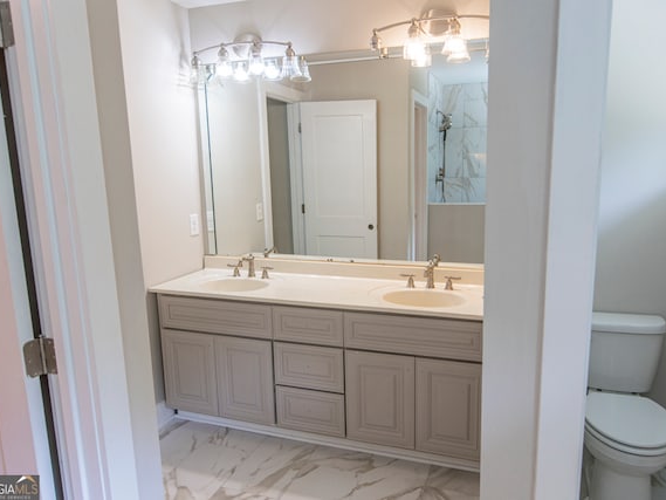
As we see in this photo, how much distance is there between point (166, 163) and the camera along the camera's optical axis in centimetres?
267

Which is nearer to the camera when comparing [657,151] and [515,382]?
[515,382]

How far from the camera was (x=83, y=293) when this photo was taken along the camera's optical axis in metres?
1.11

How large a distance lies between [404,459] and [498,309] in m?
1.59

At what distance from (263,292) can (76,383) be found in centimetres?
135

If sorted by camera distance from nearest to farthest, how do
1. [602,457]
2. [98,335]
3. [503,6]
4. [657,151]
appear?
[503,6] < [98,335] < [602,457] < [657,151]

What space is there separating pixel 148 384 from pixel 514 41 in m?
1.24

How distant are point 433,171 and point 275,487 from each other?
171 cm

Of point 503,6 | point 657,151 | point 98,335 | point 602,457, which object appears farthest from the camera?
point 657,151

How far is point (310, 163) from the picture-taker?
278 cm

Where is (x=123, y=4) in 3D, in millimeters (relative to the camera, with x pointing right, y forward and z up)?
(-1015, 2344, 1192)

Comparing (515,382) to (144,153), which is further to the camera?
(144,153)

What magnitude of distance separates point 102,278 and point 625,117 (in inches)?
88.8

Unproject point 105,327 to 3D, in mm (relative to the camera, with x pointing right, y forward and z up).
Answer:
(-546, 1165, -186)

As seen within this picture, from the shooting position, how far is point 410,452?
7.36 feet

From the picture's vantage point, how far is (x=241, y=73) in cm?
279

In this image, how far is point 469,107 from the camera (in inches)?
94.3

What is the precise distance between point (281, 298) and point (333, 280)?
41 cm

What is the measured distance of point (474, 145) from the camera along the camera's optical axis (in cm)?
241

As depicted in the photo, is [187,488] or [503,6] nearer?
[503,6]

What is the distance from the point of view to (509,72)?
3.05 feet

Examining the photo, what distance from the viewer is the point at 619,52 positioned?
2150mm

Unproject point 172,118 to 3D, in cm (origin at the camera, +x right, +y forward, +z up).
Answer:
(-90, 270, 73)
